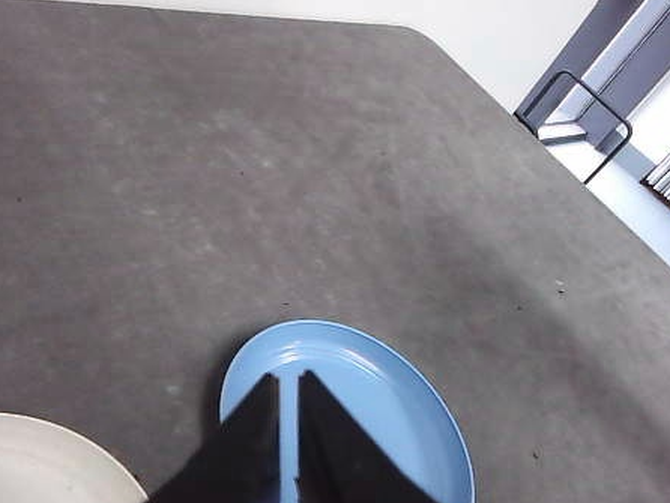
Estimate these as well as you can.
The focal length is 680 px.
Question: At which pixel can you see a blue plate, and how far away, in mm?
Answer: (383, 425), 542 mm

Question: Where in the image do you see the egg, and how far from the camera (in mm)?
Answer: I don't see any egg in this image.

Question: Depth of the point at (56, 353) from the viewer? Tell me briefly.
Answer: The depth of the point at (56, 353) is 453 mm.

